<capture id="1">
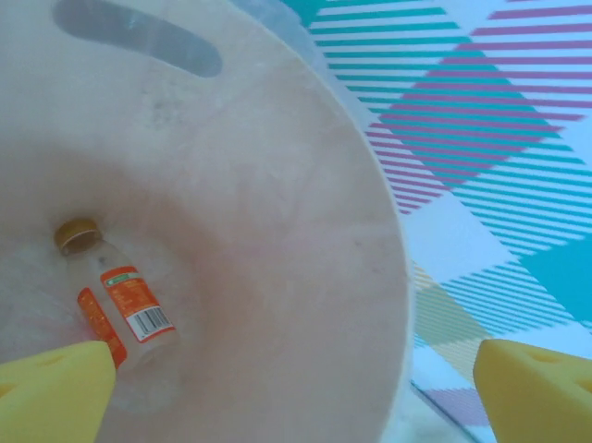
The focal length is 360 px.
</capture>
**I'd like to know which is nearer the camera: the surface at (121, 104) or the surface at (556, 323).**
surface at (121, 104)

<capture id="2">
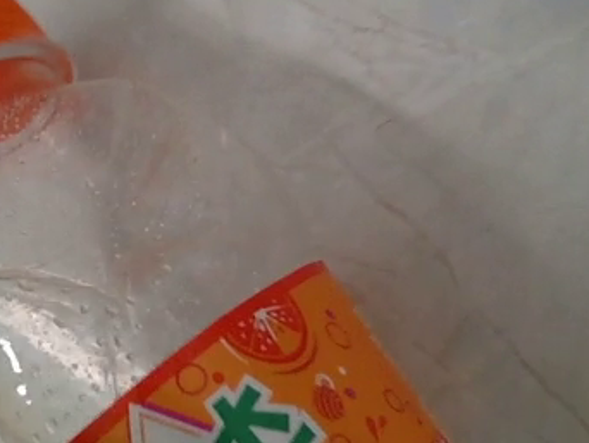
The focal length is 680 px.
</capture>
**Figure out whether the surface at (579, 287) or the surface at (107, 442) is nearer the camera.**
surface at (107, 442)

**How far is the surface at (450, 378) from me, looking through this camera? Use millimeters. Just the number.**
121

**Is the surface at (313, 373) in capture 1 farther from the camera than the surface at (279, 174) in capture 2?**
yes

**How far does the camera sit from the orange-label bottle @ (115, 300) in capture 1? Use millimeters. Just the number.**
326

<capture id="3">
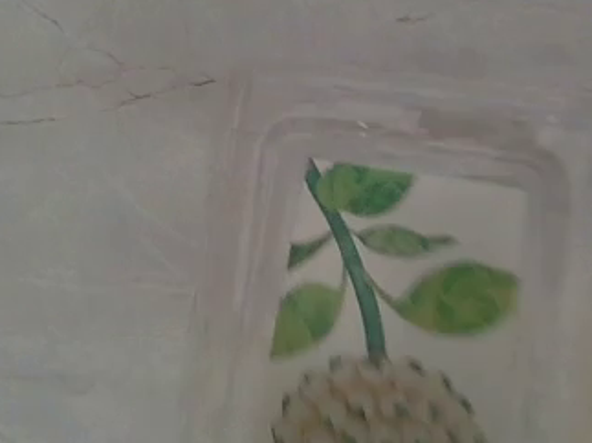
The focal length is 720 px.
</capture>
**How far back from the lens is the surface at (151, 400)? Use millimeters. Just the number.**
157

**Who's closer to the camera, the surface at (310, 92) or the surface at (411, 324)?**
surface at (411, 324)

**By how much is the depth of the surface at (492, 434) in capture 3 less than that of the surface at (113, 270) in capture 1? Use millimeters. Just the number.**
263

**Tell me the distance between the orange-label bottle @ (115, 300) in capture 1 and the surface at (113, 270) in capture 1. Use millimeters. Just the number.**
33

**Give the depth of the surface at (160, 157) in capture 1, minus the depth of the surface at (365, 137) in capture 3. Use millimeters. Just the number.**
146

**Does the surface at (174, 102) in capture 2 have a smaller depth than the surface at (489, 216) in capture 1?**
yes

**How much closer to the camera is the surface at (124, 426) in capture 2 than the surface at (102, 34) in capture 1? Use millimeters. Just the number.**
130

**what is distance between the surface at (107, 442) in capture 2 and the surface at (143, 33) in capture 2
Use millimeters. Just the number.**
88

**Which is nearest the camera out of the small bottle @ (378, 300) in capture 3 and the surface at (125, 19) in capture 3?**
small bottle @ (378, 300) in capture 3

